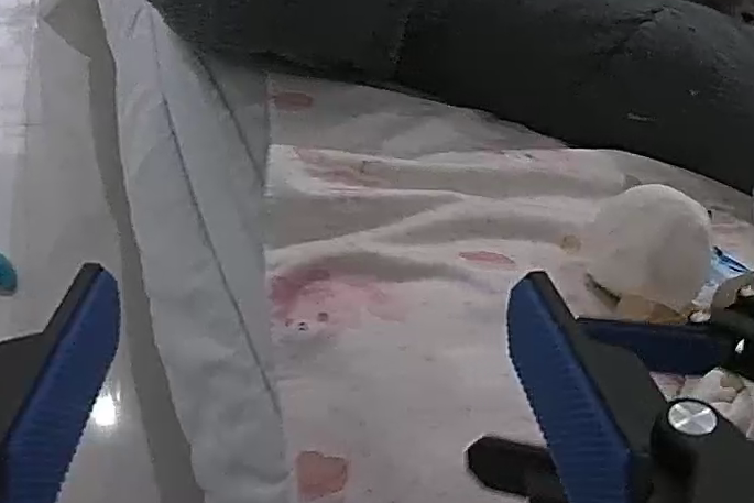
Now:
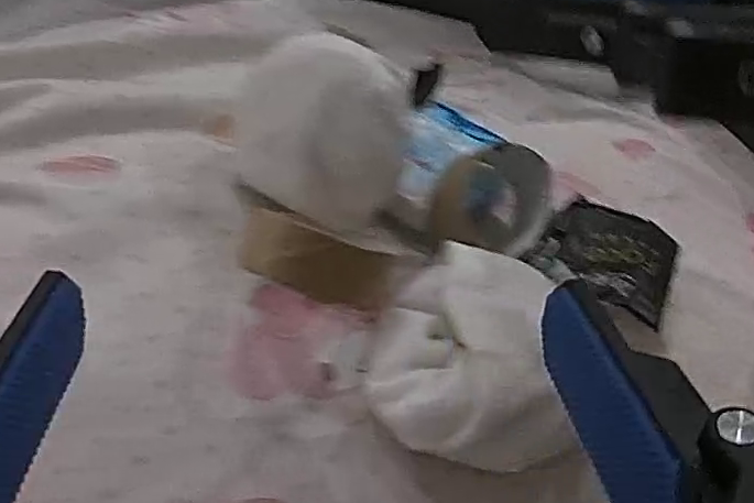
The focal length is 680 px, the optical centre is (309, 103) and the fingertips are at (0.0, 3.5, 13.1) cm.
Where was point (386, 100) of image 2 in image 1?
[705, 233]
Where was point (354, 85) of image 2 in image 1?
[687, 221]
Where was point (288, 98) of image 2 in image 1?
[641, 225]
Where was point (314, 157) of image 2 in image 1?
[653, 269]
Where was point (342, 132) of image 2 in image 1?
[675, 253]
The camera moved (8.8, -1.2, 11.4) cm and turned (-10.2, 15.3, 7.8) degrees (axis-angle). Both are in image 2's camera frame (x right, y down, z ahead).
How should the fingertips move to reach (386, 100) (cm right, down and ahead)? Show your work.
Same point in image 1: (705, 233)
Lens distortion: too large to triangulate
Depth by eye ≈ 21.7 cm
Right of the camera = (x - centre x) * depth / focal length = (386 - 309) * 21.7 / 680 = 2.5 cm
Down from the camera = (y - centre y) * depth / focal length = (100 - 103) * 21.7 / 680 = -0.1 cm
Offset = (right, down, depth) - fingertips = (2.5, -0.1, 21.7) - (0.0, 3.5, 13.1) = (2.5, -3.6, 8.6) cm
Between the fingers? no
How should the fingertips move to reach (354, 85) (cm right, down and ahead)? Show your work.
Same point in image 1: (687, 221)
Lens distortion: too large to triangulate
Depth by eye ≈ 21.7 cm
Right of the camera = (x - centre x) * depth / focal length = (354 - 309) * 21.7 / 680 = 1.4 cm
Down from the camera = (y - centre y) * depth / focal length = (85 - 103) * 21.7 / 680 = -0.6 cm
Offset = (right, down, depth) - fingertips = (1.4, -0.6, 21.7) - (0.0, 3.5, 13.1) = (1.4, -4.1, 8.6) cm
Between the fingers? no
